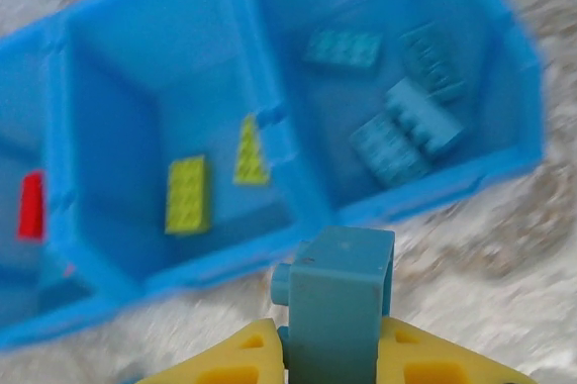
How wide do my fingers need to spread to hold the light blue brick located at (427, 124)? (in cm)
3.2 centimetres
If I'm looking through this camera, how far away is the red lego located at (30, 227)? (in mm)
361 millimetres
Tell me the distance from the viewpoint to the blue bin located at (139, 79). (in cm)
38.5 centimetres
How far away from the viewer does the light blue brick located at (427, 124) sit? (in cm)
29.6 centimetres
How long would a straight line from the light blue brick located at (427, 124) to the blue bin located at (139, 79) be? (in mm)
280 millimetres
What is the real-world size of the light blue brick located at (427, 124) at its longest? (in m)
0.066 metres
